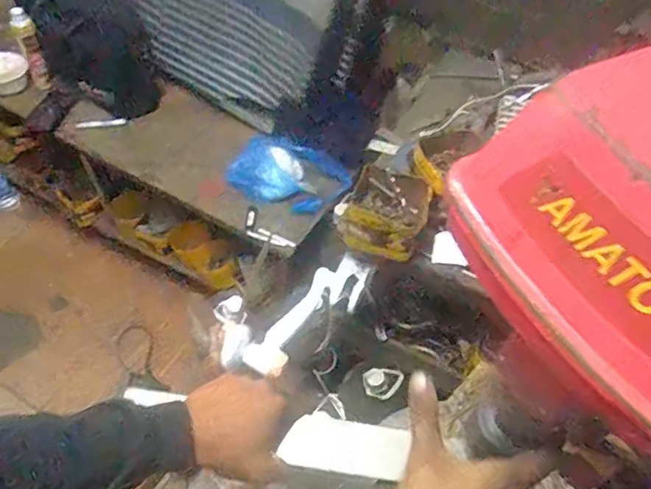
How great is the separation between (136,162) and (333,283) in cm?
86.4

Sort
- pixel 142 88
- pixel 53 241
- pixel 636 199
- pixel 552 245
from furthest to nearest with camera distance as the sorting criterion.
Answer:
1. pixel 53 241
2. pixel 142 88
3. pixel 552 245
4. pixel 636 199

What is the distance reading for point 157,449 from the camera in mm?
475

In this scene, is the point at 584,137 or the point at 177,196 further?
the point at 177,196

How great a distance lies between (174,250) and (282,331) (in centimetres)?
76.2

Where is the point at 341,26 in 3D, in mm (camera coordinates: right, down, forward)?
(41, -563, 1453)

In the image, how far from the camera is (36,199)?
5.827 ft

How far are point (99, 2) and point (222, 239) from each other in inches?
27.26

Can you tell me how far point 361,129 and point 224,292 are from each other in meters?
0.596

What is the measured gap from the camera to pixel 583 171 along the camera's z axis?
22.6 cm

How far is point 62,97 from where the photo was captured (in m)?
1.589

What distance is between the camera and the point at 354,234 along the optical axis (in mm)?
935

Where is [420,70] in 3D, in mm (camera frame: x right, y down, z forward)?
(258, -470, 1521)

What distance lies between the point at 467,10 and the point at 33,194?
1400 millimetres

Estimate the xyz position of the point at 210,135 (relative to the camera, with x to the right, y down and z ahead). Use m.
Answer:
(-0.320, -0.305, 1.572)

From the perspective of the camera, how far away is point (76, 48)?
1.531 m

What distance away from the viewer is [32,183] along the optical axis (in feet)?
5.805

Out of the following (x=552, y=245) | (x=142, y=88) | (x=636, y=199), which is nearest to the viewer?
(x=636, y=199)

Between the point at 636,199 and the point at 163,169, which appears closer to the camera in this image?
the point at 636,199

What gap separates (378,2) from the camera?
142.4 centimetres

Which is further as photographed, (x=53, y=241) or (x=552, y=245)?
(x=53, y=241)

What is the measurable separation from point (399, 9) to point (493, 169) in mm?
1319

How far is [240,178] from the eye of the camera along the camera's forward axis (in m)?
1.461
